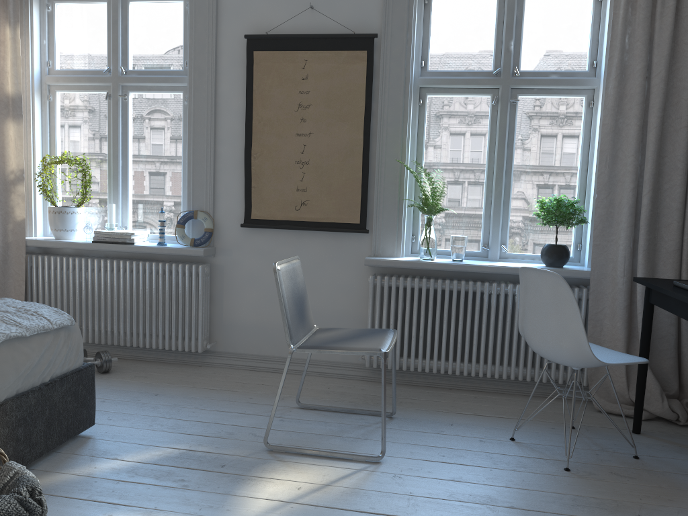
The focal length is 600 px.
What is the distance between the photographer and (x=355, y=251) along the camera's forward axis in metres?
3.57

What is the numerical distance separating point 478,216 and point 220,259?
5.25ft

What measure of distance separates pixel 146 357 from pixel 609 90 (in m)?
3.12

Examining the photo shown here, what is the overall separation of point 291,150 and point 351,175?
39cm

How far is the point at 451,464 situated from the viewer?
2.47 m

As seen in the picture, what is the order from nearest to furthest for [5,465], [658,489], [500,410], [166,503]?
[5,465], [166,503], [658,489], [500,410]

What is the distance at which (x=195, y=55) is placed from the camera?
3599 mm

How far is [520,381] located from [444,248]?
2.93ft

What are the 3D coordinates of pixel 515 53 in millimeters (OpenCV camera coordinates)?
(979, -1229, 3396)

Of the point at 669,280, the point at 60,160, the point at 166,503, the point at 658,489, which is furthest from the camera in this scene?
the point at 60,160

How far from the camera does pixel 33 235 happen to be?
12.9ft

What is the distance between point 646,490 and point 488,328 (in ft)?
4.35

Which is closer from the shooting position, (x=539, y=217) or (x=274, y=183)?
(x=539, y=217)

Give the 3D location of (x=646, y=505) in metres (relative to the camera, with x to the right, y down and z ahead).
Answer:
(1.11, 0.87, 2.19)

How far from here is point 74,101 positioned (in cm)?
392

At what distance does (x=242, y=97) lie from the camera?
3596mm

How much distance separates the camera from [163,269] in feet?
12.0

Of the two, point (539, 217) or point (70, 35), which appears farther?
point (70, 35)

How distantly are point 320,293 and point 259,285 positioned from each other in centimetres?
39

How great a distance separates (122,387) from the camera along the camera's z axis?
3.28m

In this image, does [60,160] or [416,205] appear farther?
[60,160]

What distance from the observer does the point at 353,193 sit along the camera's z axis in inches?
138

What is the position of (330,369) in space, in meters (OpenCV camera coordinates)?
(-0.08, 0.62, 3.65)
